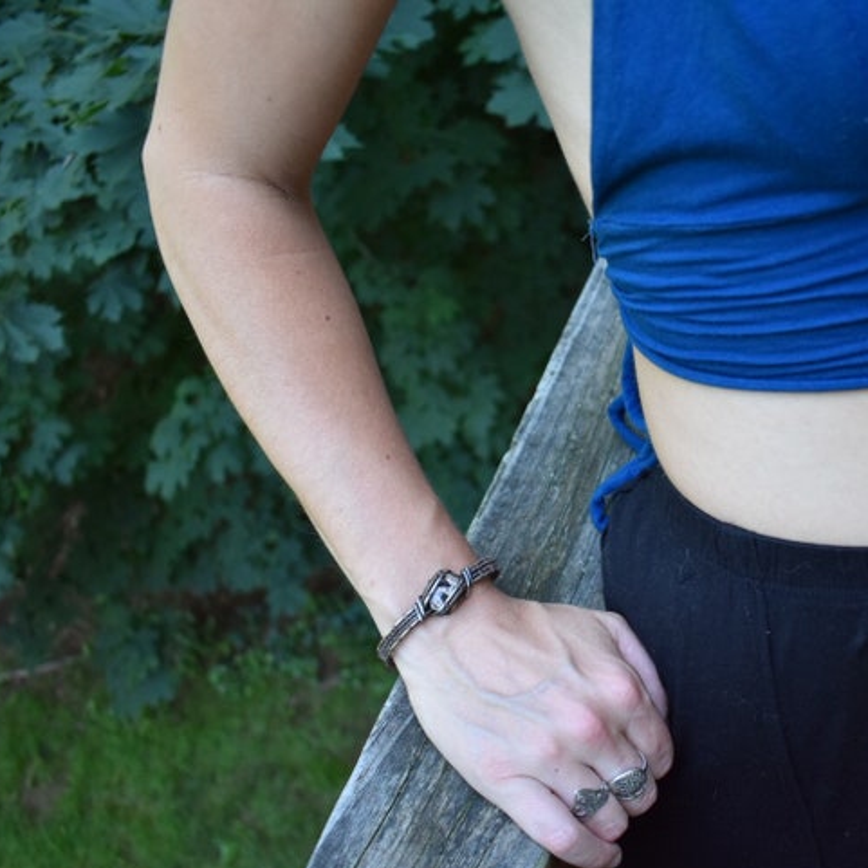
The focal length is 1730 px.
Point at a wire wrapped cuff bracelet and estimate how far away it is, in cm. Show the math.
Pixel: (435, 603)
Edge pixels: (378, 652), (489, 558)
Apparent size = sqrt((489 - 378)^2 + (652 - 558)^2) = 145 px
Physical size: about 6.9 cm
Distance from the camera = focal length * physical size / apparent size = 1730 * 6.9 / 145 = 82.3 cm
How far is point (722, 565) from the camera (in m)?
0.825
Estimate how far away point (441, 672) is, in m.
0.822
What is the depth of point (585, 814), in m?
0.810
